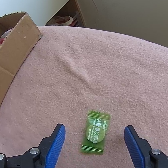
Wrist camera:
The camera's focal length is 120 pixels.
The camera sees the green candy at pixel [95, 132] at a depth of 5.1 in.
